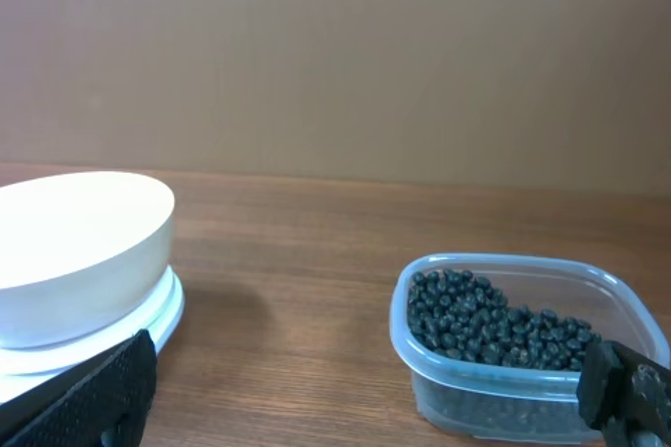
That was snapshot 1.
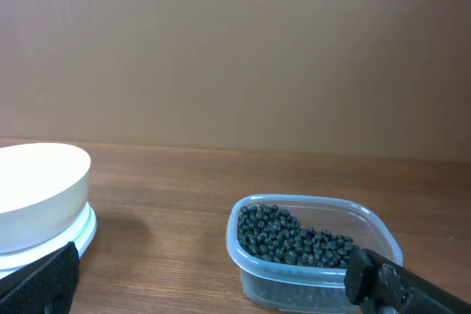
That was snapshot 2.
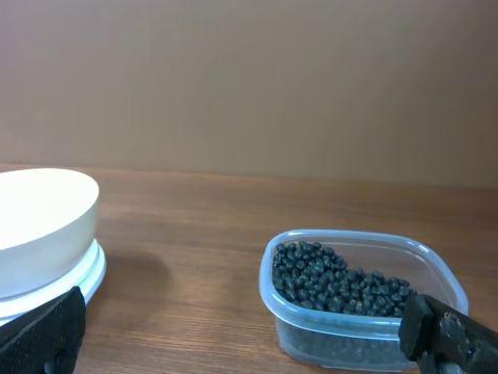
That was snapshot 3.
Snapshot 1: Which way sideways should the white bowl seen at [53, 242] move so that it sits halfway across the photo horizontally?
right
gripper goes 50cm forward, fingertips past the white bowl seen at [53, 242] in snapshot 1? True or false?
True
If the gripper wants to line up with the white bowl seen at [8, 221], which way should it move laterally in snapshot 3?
left
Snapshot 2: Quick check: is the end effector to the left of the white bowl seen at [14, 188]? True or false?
False
